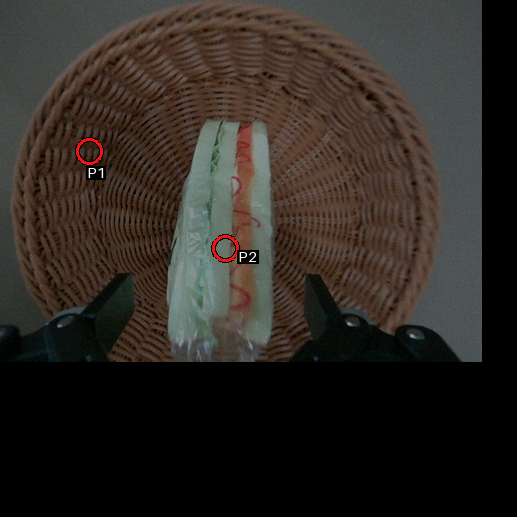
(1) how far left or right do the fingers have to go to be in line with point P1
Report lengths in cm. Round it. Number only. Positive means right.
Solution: -10
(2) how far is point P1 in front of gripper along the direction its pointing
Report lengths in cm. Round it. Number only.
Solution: 7
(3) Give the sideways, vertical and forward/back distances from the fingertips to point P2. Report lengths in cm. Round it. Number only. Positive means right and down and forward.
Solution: (0, -2, -1)
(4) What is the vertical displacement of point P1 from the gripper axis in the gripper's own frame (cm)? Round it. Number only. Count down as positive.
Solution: -7
